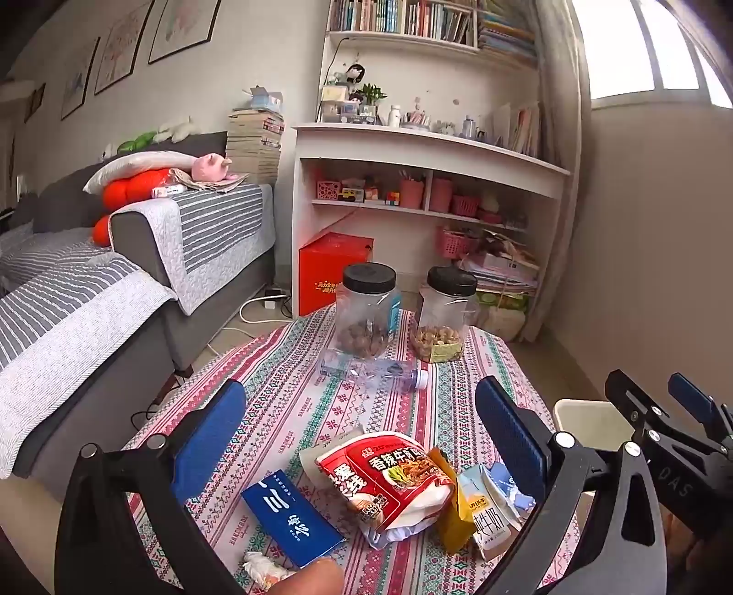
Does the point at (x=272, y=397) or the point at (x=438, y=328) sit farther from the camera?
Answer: The point at (x=438, y=328).
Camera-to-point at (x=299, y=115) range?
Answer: 1102mm.
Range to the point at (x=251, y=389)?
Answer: 428mm.
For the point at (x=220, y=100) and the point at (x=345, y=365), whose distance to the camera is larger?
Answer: The point at (x=220, y=100).
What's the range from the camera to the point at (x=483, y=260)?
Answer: 1013mm.
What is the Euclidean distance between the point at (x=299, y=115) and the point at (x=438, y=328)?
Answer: 1192mm.
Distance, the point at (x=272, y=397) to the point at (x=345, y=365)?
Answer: 151mm.
